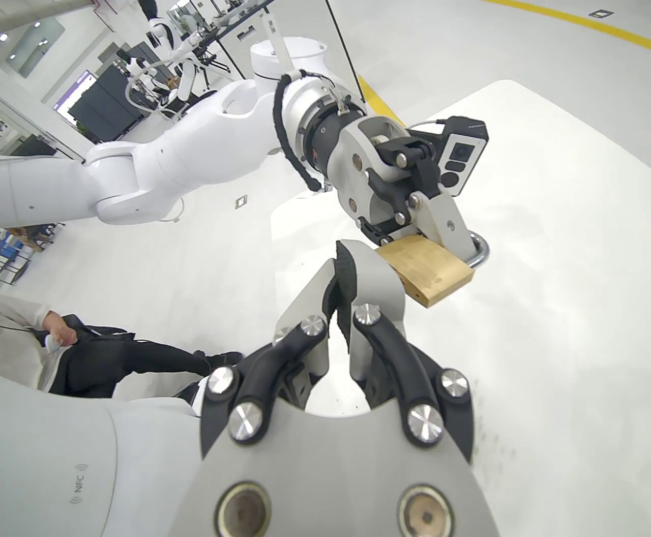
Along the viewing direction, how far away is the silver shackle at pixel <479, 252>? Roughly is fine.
14 cm.

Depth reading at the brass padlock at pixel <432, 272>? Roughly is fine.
12 cm.

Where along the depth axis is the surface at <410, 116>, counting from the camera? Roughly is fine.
181 cm.

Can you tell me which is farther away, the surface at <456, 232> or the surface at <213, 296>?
The surface at <213, 296>.

